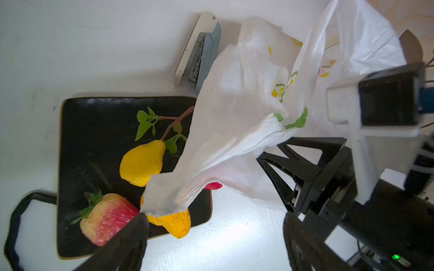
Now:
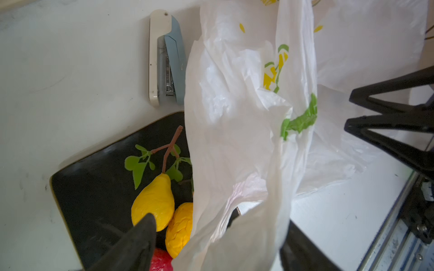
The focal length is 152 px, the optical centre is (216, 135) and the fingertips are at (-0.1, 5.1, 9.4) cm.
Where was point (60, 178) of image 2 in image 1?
[72, 104]
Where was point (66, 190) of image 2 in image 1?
[72, 116]
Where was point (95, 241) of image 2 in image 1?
[77, 171]
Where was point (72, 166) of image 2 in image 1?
[87, 99]
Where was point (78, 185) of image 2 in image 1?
[84, 118]
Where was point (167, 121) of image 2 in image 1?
[180, 100]
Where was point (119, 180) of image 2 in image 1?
[120, 131]
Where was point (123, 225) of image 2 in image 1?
[107, 170]
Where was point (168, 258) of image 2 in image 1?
[137, 213]
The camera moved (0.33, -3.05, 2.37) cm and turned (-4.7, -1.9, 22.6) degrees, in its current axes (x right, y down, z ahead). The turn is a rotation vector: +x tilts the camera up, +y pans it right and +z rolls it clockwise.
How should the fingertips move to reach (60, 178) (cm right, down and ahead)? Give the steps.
In image 1: (72, 104)
Lens distortion: small, but non-square pixels can throw off triangulation
Depth by eye ≈ 20.1 cm
Right of the camera ≈ -20.8 cm
Down from the camera ≈ 5.3 cm
Offset = (right, down, depth) − fingertips = (-20.8, 5.3, 20.1) − (-0.1, 5.1, 9.4) = (-20.7, 0.2, 10.7) cm
Between the fingers? no
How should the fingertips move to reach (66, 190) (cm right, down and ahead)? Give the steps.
In image 1: (72, 116)
Lens distortion: small, but non-square pixels can throw off triangulation
Depth by eye ≈ 20.0 cm
Right of the camera ≈ -20.0 cm
Down from the camera ≈ 6.8 cm
Offset = (right, down, depth) − fingertips = (-20.0, 6.8, 20.0) − (-0.1, 5.1, 9.4) = (-19.9, 1.7, 10.6) cm
Between the fingers? no
